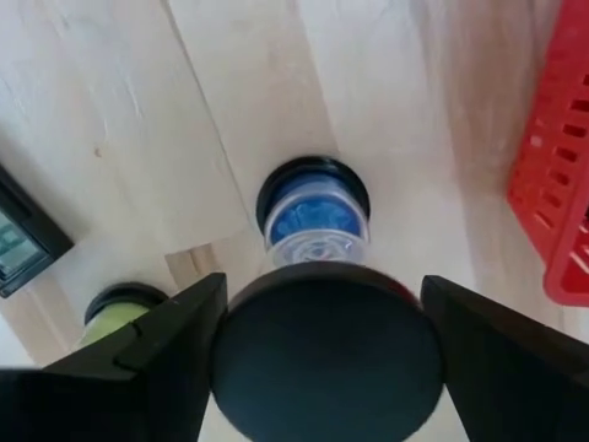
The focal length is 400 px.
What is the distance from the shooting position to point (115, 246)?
0.176 meters

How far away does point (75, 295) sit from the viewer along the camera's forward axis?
0.185m

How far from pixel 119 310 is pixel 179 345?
11.6cm

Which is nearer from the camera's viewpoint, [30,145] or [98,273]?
[30,145]

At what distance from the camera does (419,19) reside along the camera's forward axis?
0.142 metres

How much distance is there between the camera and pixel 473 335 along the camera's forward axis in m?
0.082

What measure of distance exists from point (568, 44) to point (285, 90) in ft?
0.309

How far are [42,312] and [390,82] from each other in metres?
0.189

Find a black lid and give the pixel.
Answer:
(323,338)

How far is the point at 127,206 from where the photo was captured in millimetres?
169

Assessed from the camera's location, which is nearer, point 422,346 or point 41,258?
point 422,346

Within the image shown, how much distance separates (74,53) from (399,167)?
0.132 meters

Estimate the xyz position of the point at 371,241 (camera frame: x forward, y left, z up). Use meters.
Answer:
(0.173, -0.033, -0.009)

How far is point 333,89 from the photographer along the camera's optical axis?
151 millimetres

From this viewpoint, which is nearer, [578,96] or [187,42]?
[578,96]

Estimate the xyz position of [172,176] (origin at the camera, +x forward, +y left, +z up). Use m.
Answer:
(0.164, 0.050, 0.018)

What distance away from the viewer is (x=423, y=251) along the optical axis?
17.4 centimetres

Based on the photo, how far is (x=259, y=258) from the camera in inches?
6.96
